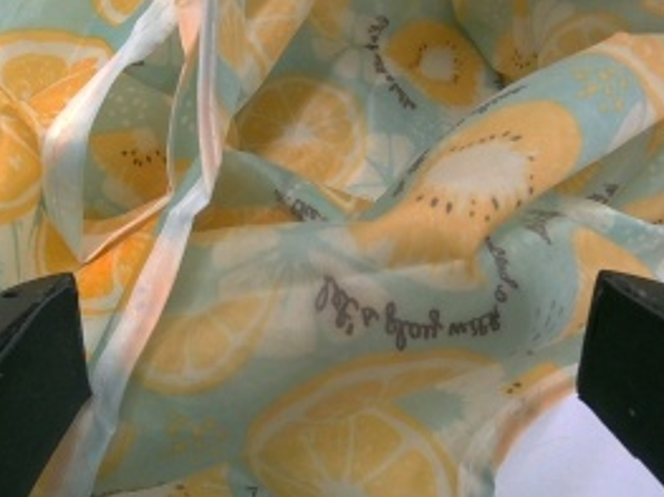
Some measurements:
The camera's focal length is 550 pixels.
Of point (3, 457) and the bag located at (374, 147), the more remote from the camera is the bag located at (374, 147).
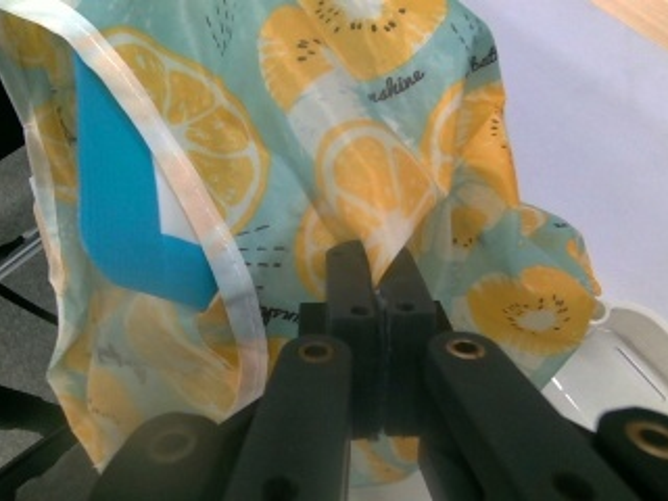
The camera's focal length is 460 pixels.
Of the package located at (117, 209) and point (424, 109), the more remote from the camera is point (424, 109).
